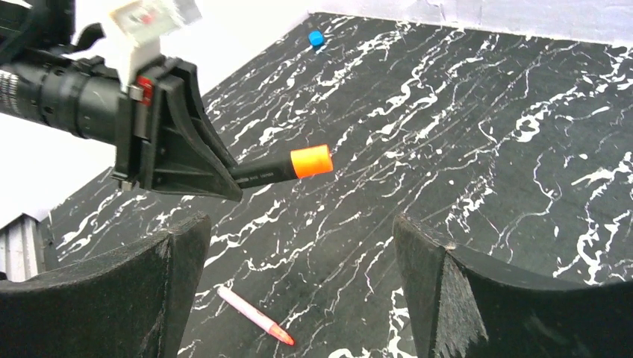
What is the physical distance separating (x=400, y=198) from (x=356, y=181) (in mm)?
60

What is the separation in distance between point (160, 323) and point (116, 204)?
1.660 ft

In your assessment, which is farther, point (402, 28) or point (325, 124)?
point (402, 28)

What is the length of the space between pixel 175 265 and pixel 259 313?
222 mm

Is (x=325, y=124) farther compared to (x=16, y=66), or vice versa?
(x=325, y=124)

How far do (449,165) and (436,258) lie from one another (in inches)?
11.44

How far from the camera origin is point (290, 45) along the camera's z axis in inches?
27.53

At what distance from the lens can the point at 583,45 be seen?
0.417 metres

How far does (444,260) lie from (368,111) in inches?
15.66

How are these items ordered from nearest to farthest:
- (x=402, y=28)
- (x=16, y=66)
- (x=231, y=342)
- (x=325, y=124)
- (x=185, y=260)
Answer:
(x=185, y=260), (x=16, y=66), (x=231, y=342), (x=325, y=124), (x=402, y=28)

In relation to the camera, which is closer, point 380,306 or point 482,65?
point 380,306

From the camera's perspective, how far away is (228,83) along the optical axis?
67.9 centimetres

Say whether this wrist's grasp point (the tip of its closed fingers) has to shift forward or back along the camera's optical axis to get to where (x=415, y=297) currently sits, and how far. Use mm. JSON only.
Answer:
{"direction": "back", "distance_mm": 32}

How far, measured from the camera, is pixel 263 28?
743 mm

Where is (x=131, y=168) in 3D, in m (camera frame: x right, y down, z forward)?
(-0.145, -0.011, 0.252)

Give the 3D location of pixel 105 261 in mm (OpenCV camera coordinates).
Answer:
(-58, 22, 88)

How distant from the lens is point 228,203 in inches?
17.22

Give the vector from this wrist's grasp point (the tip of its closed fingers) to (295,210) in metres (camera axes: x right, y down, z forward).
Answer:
(-0.018, 0.017, 0.242)

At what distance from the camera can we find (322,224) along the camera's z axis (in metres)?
0.365

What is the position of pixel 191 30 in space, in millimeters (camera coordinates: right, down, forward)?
(-252, -304, 644)

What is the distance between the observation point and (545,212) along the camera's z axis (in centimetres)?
29.3

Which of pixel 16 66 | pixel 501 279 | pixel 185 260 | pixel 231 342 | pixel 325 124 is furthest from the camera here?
pixel 325 124

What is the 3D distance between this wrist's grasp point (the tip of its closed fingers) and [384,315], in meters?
0.177

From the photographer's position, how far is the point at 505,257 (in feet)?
0.915

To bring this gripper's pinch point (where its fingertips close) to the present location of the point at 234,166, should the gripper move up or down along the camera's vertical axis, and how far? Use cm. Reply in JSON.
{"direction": "up", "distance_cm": 3.2}

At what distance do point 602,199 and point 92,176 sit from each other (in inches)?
29.84

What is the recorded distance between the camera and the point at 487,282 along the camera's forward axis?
0.069 meters
